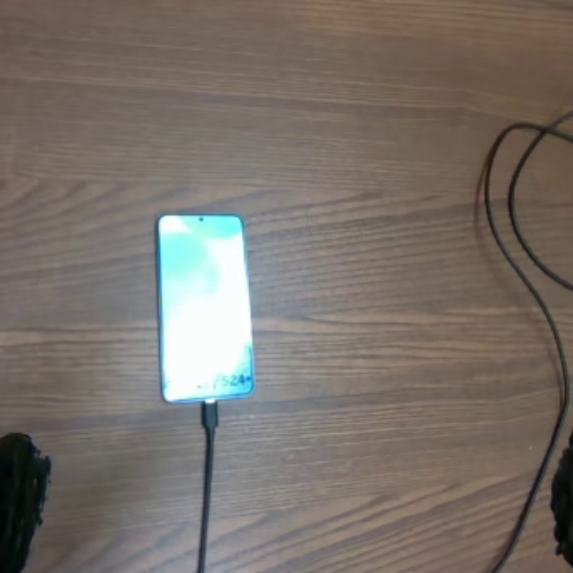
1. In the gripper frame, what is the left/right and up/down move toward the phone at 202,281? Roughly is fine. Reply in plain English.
The alignment correction needed for the phone at 202,281 in the gripper frame is 9 cm left and 14 cm down.
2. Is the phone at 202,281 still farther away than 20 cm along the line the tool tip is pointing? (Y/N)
Y
